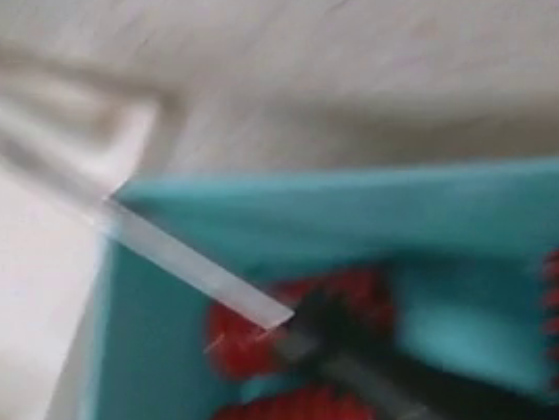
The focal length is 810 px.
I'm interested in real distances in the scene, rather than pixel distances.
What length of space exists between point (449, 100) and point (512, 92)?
19 millimetres

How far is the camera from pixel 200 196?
0.674ft

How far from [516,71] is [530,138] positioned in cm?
2.2

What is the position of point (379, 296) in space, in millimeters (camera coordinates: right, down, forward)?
(28, 25, 227)

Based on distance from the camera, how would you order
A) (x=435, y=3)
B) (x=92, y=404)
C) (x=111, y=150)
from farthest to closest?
(x=111, y=150), (x=435, y=3), (x=92, y=404)

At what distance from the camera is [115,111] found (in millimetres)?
317

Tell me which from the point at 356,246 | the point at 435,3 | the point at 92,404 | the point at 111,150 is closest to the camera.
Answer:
the point at 92,404

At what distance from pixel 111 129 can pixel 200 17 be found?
54mm

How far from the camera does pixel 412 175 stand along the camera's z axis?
0.584 feet

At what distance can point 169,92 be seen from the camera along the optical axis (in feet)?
1.010

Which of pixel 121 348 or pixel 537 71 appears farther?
pixel 537 71

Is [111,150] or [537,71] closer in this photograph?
[537,71]

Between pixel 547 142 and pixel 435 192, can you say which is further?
pixel 547 142

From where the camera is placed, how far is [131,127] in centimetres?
31.1

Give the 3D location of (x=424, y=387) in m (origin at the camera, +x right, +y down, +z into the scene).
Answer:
(0.032, 0.040, 0.176)

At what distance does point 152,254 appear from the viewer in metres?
0.211

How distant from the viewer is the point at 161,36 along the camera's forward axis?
316 mm

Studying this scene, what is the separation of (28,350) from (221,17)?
13.9 cm

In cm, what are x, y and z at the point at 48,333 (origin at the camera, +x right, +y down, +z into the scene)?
(-8.1, 4.4, 28.4)

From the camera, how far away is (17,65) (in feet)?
1.138

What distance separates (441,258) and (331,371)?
0.068m

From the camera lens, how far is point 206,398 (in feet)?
0.808

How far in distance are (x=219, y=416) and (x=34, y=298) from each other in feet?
0.302
